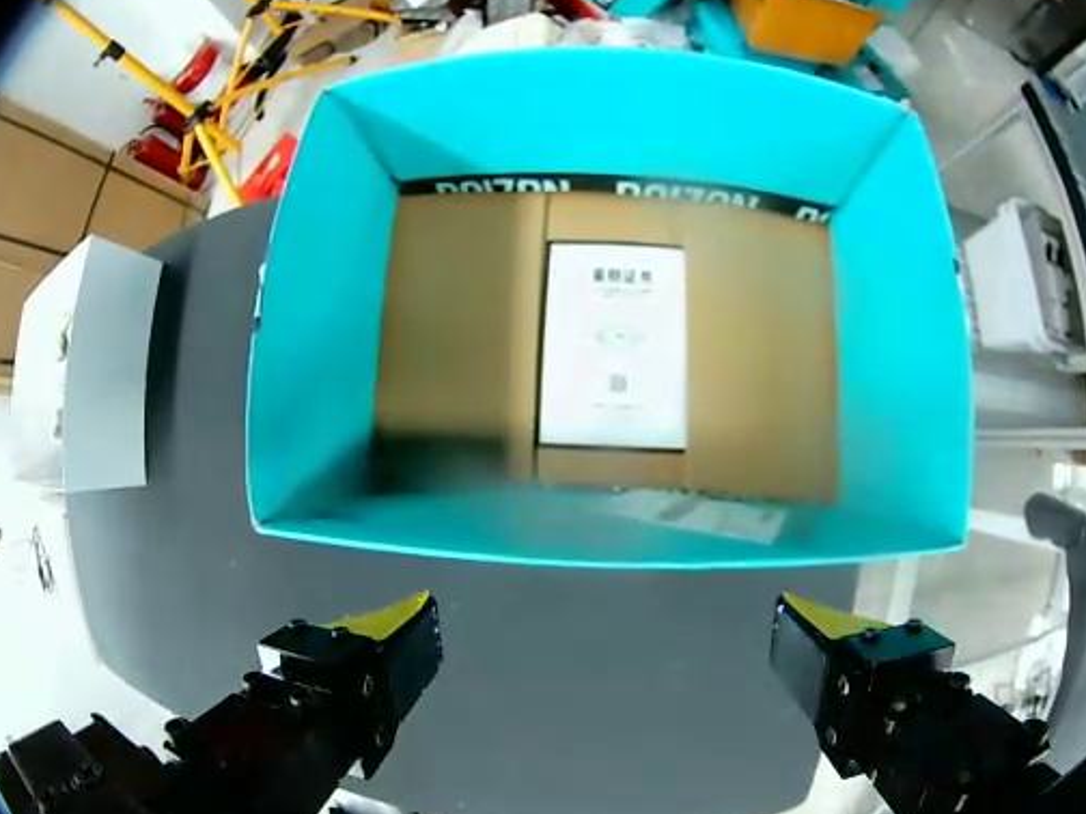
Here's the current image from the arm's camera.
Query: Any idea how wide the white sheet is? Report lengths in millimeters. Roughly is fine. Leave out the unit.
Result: 112
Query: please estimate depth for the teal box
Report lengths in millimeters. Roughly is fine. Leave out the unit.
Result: 236
